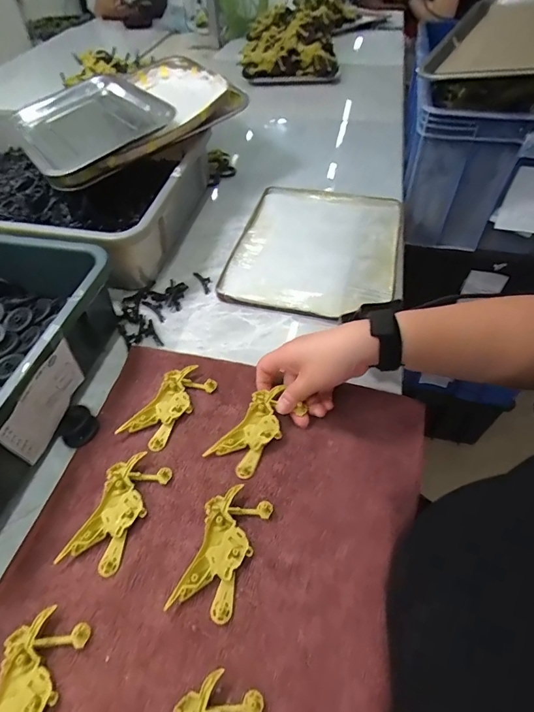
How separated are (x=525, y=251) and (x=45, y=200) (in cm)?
80.6

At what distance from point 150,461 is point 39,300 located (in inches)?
11.40

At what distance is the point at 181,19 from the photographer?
1.346 meters

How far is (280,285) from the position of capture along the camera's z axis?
0.553 m

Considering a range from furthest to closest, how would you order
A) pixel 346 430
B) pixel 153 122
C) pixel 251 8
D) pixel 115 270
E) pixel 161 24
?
pixel 161 24 → pixel 251 8 → pixel 153 122 → pixel 115 270 → pixel 346 430

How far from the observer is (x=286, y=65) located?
0.985m

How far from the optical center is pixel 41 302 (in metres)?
0.531

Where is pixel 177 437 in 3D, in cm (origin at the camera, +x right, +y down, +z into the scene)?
(-9.1, 8.3, 41.1)

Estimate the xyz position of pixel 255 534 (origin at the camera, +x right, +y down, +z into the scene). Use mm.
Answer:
(-10, 155, 351)

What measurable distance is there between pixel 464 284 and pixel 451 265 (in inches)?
2.53

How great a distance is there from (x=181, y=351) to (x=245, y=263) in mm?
173

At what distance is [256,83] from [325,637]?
1.157 meters

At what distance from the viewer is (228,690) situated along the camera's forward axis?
28.3cm

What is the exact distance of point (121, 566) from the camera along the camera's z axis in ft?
1.098

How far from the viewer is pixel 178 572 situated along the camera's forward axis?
329 mm

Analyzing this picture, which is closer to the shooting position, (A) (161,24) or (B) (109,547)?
(B) (109,547)

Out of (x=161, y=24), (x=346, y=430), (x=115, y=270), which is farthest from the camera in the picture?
(x=161, y=24)

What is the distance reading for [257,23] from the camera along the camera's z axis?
42.01 inches

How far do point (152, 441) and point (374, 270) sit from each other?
38.3 centimetres

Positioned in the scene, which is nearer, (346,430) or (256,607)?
(256,607)

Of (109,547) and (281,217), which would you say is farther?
(281,217)

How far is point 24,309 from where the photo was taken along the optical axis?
51.5 centimetres

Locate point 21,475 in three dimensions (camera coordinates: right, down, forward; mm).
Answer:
(-232, 113, 382)
